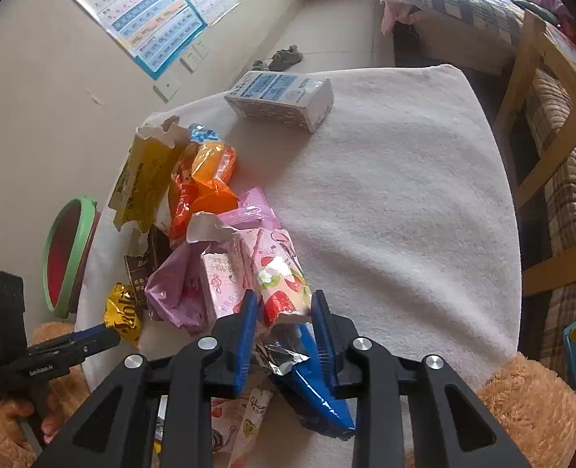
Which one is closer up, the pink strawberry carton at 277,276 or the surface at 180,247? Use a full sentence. Of the pink strawberry carton at 277,276 and the surface at 180,247, nearest the camera position is the pink strawberry carton at 277,276.
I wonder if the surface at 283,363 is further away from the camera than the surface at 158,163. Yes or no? no
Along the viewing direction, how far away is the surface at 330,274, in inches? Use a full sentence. The depth of the surface at 330,274 is 7.0in.
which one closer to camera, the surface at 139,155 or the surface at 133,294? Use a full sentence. Between the surface at 139,155 and the surface at 133,294, the one more in the foreground is the surface at 139,155.
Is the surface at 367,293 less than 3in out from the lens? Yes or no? no
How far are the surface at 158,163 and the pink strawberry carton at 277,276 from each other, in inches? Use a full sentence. Between the surface at 158,163 and the pink strawberry carton at 277,276, the distance is 6.5in.
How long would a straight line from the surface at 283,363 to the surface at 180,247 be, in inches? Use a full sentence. The 3D distance between the surface at 283,363 and the surface at 180,247 comes to 4.4in.
